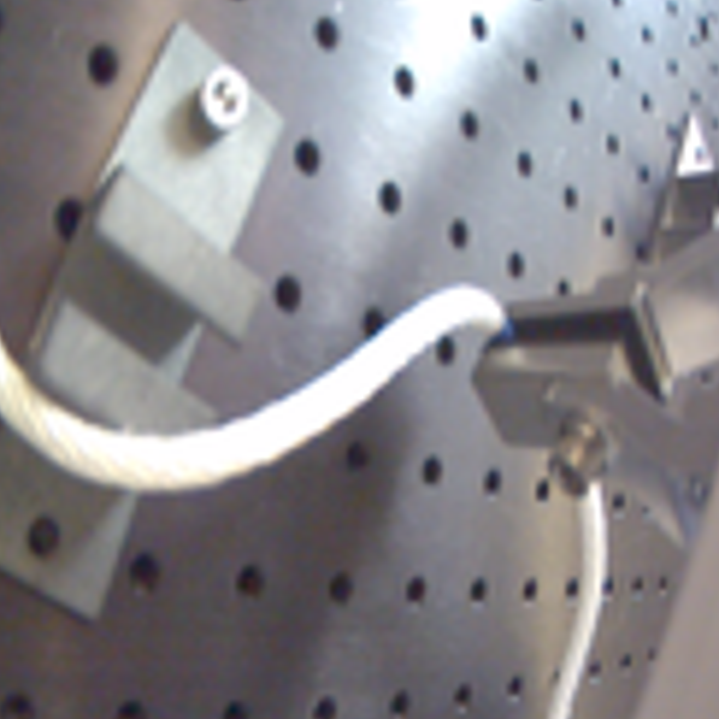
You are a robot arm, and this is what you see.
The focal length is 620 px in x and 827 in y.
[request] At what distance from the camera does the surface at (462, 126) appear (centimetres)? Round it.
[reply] 18cm.
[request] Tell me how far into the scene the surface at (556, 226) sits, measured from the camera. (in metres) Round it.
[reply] 0.19m.
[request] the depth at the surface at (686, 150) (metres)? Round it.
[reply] 0.25m.
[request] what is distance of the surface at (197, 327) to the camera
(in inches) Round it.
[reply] 5in.
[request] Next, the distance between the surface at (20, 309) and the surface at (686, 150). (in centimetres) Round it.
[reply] 26cm.
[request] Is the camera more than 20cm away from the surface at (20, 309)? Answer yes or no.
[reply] No.
